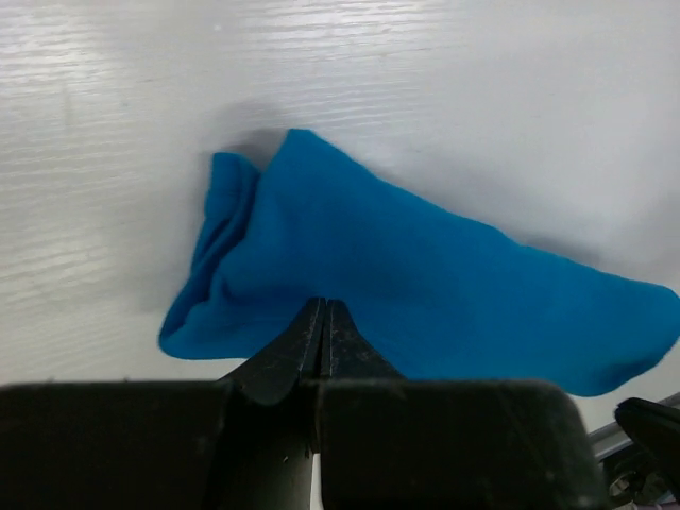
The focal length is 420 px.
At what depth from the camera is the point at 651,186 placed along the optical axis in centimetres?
25.6

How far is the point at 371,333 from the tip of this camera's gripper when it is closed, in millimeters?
41

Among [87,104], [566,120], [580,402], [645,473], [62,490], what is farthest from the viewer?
[645,473]

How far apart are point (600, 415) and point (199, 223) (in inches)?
14.42

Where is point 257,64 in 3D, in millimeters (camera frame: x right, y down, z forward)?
(-31, -71, 150)

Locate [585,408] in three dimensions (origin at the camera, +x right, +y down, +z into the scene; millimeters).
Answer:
(199, 121, 338)

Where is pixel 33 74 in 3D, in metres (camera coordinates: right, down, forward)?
(-0.097, -0.058, 0.129)

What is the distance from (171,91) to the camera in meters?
0.144

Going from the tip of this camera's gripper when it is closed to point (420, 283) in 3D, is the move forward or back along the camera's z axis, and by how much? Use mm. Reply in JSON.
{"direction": "forward", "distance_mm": 27}

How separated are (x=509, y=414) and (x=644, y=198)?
0.291 m

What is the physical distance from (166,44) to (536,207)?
0.193 metres

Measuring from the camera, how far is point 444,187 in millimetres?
201

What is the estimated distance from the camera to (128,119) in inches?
5.61

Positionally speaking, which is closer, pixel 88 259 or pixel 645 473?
pixel 88 259

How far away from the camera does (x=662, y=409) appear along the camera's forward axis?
204 millimetres

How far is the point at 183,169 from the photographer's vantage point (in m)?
0.155

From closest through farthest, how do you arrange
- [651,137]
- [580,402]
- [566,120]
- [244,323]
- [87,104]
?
[87,104]
[244,323]
[566,120]
[651,137]
[580,402]

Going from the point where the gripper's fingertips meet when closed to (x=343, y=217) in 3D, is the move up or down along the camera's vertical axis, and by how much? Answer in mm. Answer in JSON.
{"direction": "up", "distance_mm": 33}

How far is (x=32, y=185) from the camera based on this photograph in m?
0.140

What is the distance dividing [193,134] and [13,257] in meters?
0.078

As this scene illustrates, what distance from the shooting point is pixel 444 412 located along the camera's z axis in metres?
0.032

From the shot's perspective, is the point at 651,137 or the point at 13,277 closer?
the point at 13,277

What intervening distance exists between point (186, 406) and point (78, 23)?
14.5 centimetres

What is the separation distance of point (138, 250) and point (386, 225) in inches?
3.81

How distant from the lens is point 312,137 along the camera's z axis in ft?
0.505

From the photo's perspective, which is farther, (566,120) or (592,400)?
(592,400)

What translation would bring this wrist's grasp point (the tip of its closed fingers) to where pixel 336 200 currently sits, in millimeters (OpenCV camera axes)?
(3, -39, 5)
